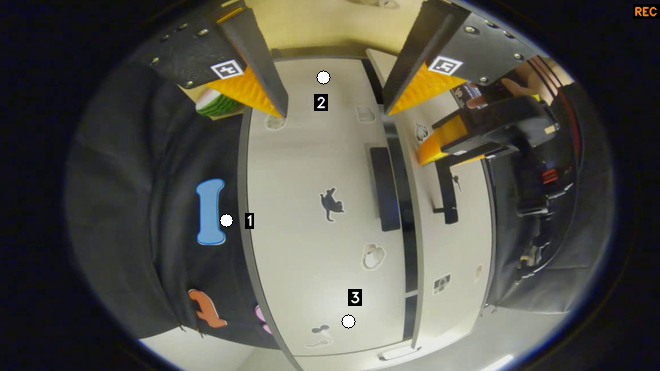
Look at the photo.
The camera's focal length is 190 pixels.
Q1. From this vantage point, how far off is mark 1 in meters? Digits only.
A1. 0.616

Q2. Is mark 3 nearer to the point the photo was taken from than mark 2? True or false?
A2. true

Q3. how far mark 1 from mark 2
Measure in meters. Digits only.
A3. 0.631

